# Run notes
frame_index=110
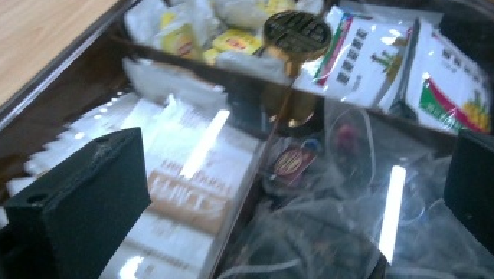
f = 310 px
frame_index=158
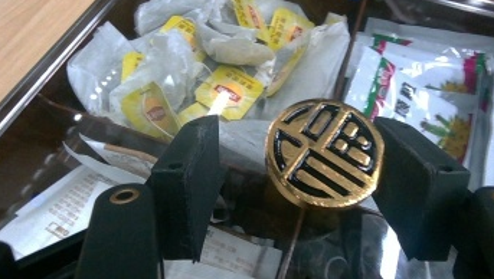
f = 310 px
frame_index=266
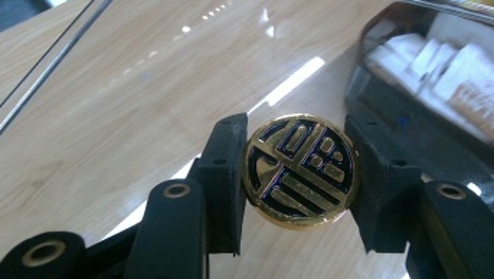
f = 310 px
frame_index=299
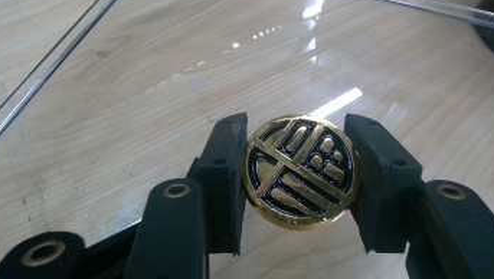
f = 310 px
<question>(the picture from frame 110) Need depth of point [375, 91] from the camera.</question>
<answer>18.7 centimetres</answer>
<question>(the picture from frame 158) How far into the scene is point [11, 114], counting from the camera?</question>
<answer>13.2 centimetres</answer>
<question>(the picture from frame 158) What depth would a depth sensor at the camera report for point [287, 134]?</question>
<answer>7.5 centimetres</answer>
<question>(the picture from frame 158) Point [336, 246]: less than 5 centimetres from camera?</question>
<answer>No</answer>
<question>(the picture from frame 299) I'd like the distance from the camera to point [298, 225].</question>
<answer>8.6 centimetres</answer>
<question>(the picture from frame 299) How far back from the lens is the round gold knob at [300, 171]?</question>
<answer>9.1 centimetres</answer>
